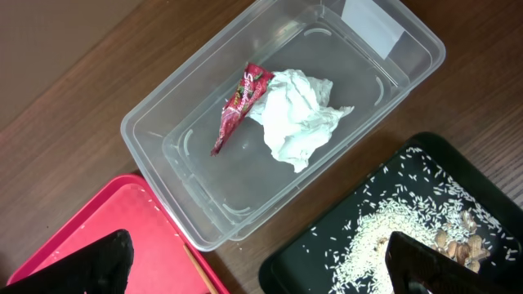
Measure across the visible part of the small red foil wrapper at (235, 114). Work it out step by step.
Physical size ≈ 13.6 cm
Edges: (213, 155), (261, 68)
Size in the image = √((261 − 213)² + (155 − 68)²) = 99 px
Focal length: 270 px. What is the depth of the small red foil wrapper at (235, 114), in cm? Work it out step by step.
Distance = focal length × physical size ÷ size in the image = 270 × 13.6 ÷ 99 = 37.1 cm
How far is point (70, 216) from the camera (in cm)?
41.7
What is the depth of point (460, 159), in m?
0.301
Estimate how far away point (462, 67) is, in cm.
34.6
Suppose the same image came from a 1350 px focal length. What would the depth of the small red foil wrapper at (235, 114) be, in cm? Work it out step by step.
Distance = focal length × physical size ÷ size in the image = 1350 × 13.6 ÷ 99 = 185.5 cm
